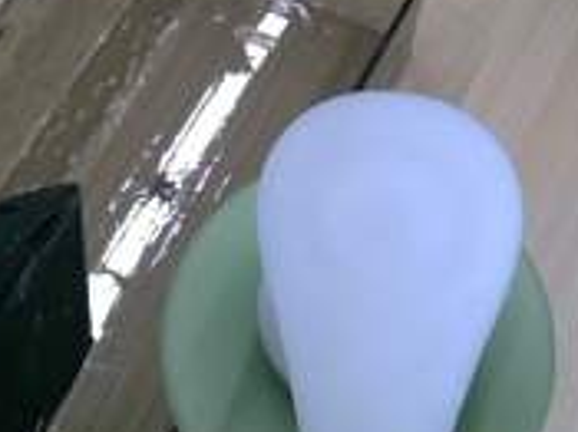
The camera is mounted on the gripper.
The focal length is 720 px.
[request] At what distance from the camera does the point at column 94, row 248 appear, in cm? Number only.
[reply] 34.5
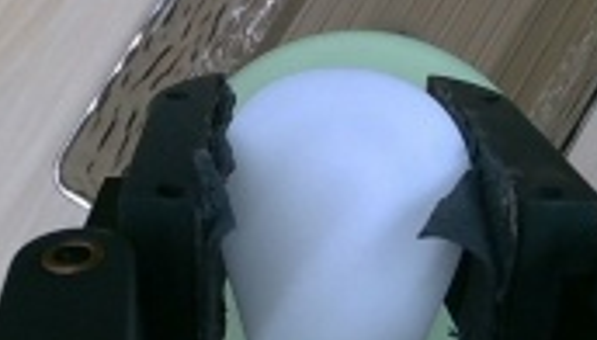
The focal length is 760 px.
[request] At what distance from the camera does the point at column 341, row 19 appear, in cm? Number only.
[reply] 35.1
